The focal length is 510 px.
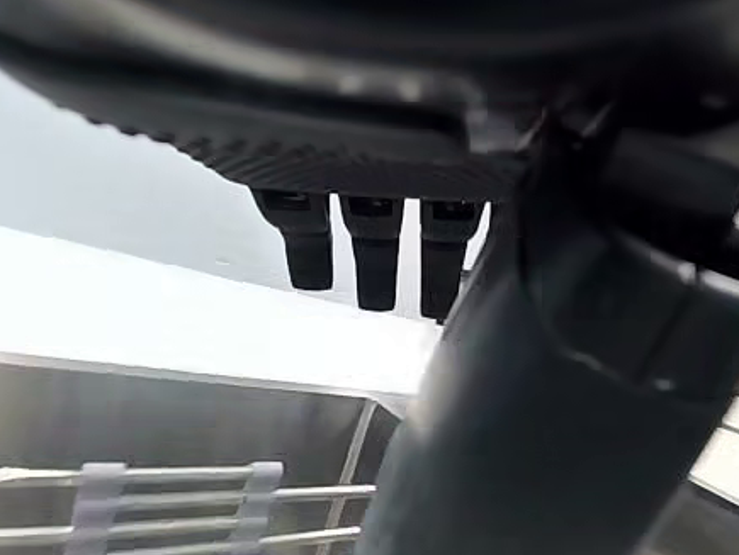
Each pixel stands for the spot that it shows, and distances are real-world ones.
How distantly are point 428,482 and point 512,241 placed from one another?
3.7 cm

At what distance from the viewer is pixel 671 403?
5.4 centimetres

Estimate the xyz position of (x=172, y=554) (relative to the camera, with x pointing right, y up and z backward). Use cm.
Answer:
(-11.5, -16.5, -32.1)

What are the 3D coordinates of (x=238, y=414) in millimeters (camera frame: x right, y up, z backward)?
(-110, -120, -463)

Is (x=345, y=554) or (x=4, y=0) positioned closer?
(x=4, y=0)

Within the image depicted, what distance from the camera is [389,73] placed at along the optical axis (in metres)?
0.056

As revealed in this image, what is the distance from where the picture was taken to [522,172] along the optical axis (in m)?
0.068

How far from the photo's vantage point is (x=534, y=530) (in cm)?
6.4

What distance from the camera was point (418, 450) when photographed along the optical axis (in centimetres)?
7.4

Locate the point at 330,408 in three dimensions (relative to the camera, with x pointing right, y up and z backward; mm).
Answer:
(-36, -126, -497)

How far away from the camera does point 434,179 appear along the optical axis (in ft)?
0.260

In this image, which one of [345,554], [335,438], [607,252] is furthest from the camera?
[335,438]

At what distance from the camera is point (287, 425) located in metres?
0.479

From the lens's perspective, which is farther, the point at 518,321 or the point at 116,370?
the point at 116,370

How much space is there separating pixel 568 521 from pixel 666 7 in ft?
0.195

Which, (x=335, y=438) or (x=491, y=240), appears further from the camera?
(x=335, y=438)

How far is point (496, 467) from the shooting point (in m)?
0.064

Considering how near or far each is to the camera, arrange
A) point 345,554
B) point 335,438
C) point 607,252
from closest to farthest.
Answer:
point 607,252, point 345,554, point 335,438

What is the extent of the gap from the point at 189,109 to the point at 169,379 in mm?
416

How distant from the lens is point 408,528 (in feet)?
0.248

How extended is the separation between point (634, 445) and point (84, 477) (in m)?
0.328
